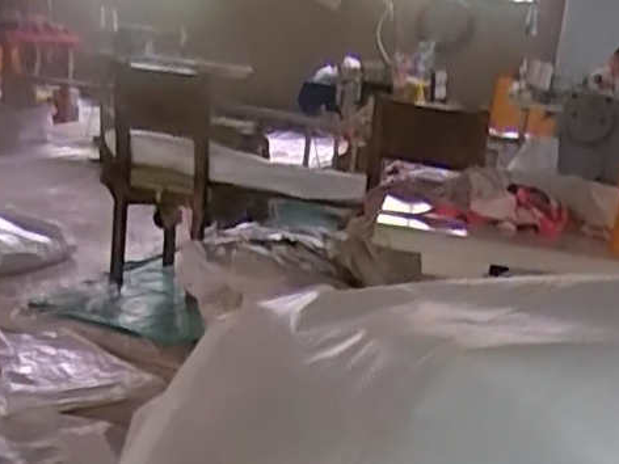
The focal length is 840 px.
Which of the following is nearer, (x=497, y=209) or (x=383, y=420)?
(x=383, y=420)

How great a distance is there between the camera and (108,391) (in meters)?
2.212

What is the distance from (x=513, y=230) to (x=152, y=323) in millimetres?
1629

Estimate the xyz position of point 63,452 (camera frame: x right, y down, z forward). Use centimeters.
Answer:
(-54.8, 49.2, 187.5)

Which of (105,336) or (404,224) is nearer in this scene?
(404,224)

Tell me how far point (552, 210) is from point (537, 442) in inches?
44.51

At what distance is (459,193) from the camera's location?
5.171ft

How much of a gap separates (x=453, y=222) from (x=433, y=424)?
1.101 metres

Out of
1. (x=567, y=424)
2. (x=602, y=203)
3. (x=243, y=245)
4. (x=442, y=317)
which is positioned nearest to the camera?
(x=567, y=424)

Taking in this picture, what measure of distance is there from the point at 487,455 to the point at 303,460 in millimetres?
101

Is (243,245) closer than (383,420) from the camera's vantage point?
No

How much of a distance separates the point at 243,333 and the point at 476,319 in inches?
6.84

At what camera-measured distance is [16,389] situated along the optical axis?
7.125 ft

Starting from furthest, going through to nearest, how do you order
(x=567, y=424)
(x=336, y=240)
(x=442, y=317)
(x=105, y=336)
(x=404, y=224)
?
1. (x=105, y=336)
2. (x=336, y=240)
3. (x=404, y=224)
4. (x=442, y=317)
5. (x=567, y=424)

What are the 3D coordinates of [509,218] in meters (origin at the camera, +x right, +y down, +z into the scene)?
(0.345, -0.024, 1.458)

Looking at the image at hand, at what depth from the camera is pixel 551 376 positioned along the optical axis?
390mm

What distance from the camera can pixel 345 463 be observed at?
0.392 meters

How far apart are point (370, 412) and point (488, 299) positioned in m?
0.144

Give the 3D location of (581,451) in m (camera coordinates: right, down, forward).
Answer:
(0.116, 0.094, 0.362)

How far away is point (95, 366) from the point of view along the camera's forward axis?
92.17 inches

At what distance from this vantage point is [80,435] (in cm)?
195.2

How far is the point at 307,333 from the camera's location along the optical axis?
1.685ft

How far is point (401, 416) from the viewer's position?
1.289 ft
